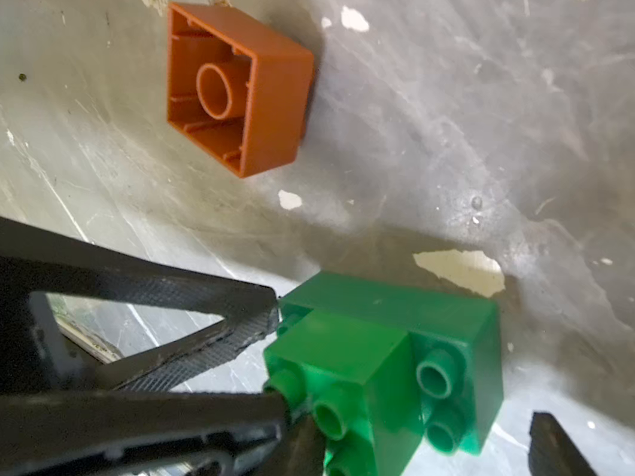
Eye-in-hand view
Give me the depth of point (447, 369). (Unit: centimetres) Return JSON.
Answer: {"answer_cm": 9.1}
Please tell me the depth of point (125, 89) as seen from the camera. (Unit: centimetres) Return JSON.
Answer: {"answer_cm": 18.3}
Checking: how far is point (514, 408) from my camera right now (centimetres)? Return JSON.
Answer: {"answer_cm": 10.9}
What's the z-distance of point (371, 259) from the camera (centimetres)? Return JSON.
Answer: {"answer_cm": 12.6}
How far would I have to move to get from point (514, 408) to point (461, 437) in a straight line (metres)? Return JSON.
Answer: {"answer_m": 0.023}
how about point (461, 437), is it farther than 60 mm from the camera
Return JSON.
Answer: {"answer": true}
